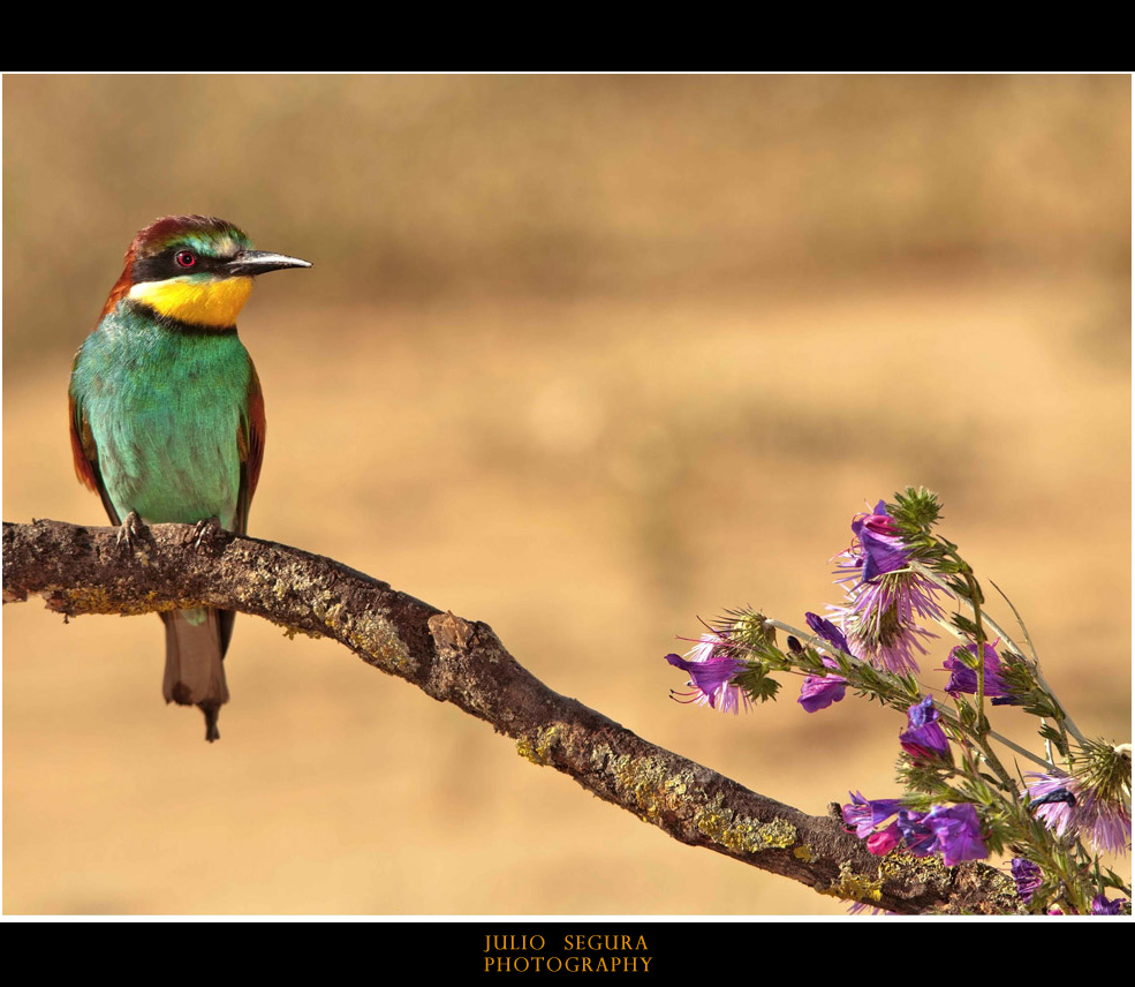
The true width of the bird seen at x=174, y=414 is 4 inches.
